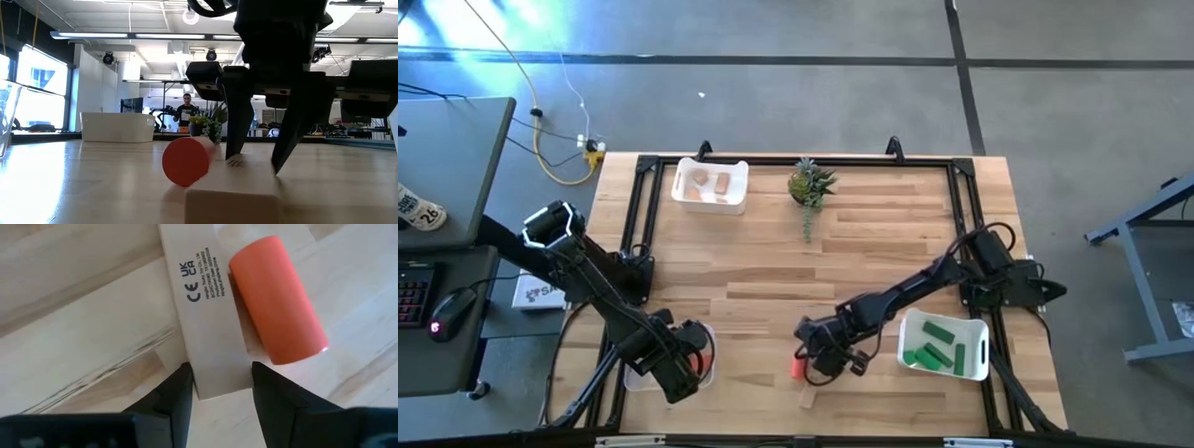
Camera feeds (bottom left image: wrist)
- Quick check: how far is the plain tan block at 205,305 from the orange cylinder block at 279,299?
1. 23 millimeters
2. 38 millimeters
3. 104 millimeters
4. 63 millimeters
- 2. 38 millimeters
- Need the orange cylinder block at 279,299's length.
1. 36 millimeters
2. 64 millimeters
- 2. 64 millimeters
